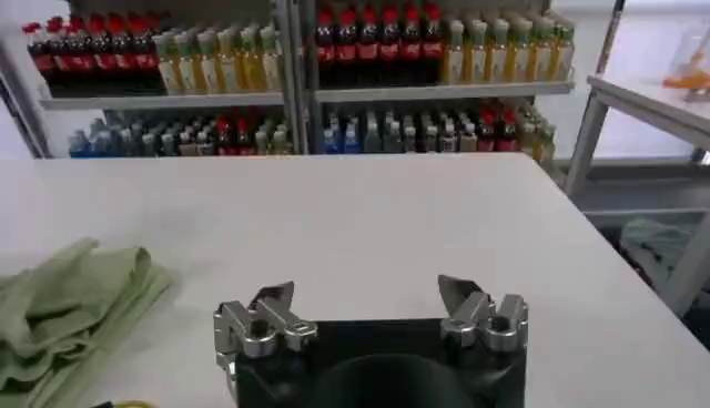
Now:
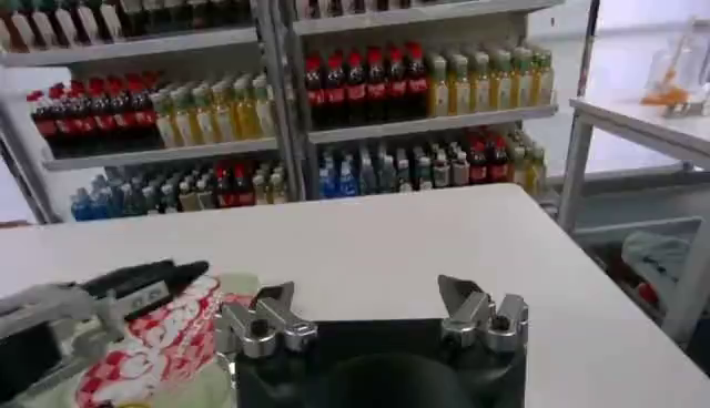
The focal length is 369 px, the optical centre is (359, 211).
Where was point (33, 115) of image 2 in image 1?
[30, 49]
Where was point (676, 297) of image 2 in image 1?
[669, 285]
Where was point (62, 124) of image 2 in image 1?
[60, 61]
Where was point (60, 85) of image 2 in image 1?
[58, 19]
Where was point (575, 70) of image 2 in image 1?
[598, 44]
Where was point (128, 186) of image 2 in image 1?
[127, 132]
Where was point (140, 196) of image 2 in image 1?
[139, 143]
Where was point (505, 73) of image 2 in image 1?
[524, 44]
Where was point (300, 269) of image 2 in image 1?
[299, 219]
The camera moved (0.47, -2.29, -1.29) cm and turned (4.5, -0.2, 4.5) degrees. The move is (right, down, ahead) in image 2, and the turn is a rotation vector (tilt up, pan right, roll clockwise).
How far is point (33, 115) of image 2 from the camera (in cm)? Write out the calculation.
In image 1: (30, 49)
Lens distortion: small
With the camera's turn undone = (30, 49) rotated by (-4.5, 0.2, -4.5) degrees = (31, 108)
Parallax in y = 108 − 115 = -7 px, too small to triangulate
Depth by eye ≈ 127.8 cm
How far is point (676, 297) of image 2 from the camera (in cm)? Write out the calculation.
In image 1: (669, 285)
Lens distortion: small
With the camera's turn undone = (669, 285) rotated by (-4.5, 0.2, -4.5) degrees = (682, 291)
Parallax in x = 682 − 676 = 6 px, too small to triangulate
Depth by eye ≈ 81.0 cm
